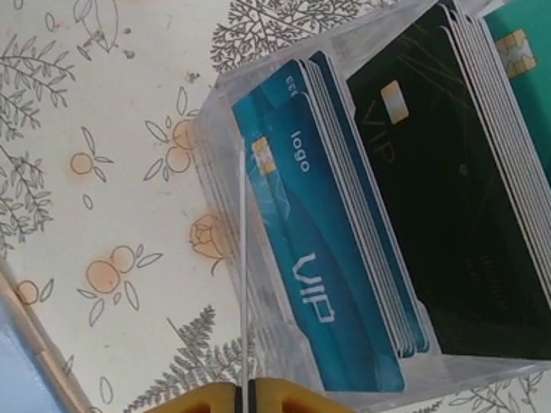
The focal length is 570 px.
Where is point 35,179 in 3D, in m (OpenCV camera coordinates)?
(-0.091, -0.010, 0.210)

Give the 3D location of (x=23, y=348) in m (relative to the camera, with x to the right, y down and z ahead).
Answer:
(-0.093, 0.053, 0.204)

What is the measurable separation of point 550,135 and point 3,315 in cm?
19.1

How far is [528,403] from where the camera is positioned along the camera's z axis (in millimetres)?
199

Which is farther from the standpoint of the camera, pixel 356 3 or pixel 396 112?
pixel 356 3

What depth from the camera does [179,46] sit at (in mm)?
212

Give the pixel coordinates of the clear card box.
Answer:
[458,169]

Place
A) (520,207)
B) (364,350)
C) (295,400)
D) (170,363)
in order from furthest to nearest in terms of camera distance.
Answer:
(170,363) > (364,350) > (520,207) > (295,400)

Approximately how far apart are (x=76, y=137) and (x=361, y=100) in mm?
107

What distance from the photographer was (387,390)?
0.511ft

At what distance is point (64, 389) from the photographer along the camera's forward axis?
20.3cm

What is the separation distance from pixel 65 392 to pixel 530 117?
0.583 ft

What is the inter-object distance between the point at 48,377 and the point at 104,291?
0.124 feet

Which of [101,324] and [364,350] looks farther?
[101,324]

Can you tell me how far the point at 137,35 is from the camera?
21.3 cm

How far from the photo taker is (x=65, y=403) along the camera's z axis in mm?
203

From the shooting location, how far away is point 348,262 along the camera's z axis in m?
0.156

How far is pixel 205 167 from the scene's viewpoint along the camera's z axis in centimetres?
20.6
